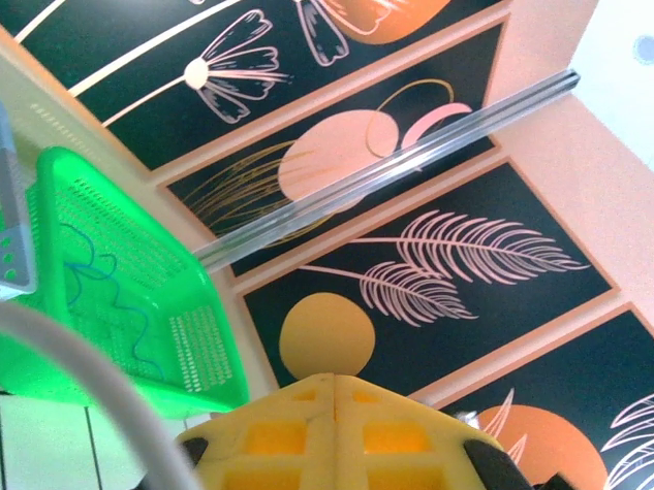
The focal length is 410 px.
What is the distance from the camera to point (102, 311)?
0.508 meters

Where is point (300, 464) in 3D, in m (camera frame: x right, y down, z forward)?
(-0.004, 0.032, 0.058)

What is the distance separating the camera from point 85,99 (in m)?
0.470

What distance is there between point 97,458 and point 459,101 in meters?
0.795

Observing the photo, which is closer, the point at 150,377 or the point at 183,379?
the point at 150,377

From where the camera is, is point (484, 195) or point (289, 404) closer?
point (289, 404)

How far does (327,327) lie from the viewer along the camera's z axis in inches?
30.54

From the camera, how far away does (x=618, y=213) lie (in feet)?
2.482

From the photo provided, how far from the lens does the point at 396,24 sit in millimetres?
574

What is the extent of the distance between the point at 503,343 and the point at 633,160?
0.448 m

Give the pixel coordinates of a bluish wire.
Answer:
(109,276)

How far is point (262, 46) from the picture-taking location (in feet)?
1.692

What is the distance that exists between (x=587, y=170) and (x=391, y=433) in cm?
90.1

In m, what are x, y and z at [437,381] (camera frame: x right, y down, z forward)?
(0.192, 0.237, 0.707)

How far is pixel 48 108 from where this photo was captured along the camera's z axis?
0.459m

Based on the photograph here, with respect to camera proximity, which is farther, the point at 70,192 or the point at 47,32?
the point at 70,192

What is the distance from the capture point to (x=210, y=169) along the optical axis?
65.8 cm

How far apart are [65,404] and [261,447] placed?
41.1 centimetres
